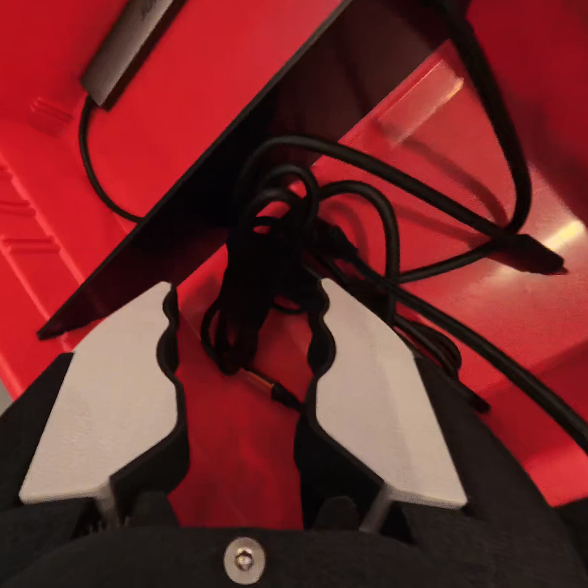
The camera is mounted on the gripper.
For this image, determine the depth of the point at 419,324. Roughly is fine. Approx. 0.16 meters
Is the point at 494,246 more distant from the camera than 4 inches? Yes
